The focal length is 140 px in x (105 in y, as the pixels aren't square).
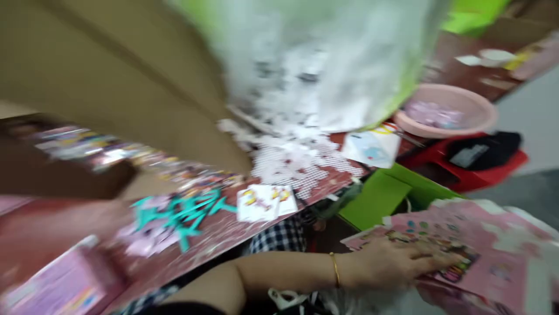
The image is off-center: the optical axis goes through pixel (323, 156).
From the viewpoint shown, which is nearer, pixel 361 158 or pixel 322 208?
pixel 361 158

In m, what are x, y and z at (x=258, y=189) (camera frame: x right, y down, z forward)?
(-0.177, 0.119, 0.376)

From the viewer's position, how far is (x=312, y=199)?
1.225 feet

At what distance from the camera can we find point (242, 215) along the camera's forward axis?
358 millimetres

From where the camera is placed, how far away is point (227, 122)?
371 millimetres

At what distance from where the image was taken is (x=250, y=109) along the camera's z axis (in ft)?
1.429

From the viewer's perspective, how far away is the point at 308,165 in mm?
404

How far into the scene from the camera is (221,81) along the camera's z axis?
0.381m

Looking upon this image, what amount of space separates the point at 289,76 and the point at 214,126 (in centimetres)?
24.9

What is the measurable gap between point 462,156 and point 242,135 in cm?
76.1

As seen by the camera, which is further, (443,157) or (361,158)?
(443,157)

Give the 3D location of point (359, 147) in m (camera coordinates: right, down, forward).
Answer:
(0.113, -0.035, 0.428)

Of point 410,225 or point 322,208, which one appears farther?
point 322,208

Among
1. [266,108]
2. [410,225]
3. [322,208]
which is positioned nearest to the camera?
[410,225]

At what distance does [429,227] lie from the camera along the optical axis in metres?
0.333

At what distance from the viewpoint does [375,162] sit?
40.4cm

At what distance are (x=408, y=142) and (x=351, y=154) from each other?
0.611 feet

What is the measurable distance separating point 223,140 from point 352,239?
17.99 inches

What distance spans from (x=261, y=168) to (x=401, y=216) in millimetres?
441

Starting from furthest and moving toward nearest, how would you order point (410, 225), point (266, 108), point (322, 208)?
point (322, 208) > point (266, 108) > point (410, 225)

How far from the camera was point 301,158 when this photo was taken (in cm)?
40.7

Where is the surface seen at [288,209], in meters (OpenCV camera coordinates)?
(-0.088, 0.176, 0.350)

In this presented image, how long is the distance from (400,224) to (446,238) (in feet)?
0.356
